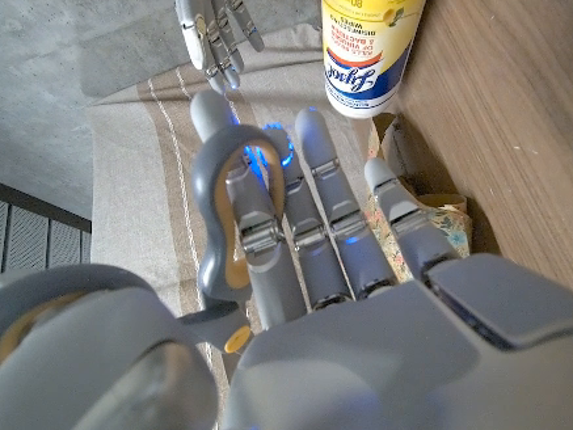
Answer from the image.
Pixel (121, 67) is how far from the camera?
1026 millimetres
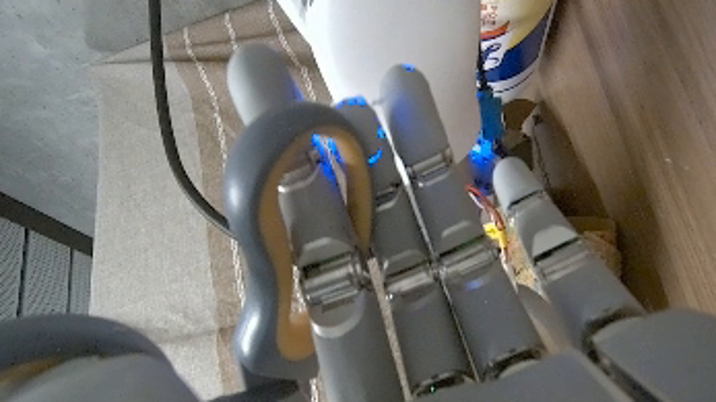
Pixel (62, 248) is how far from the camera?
1845 millimetres
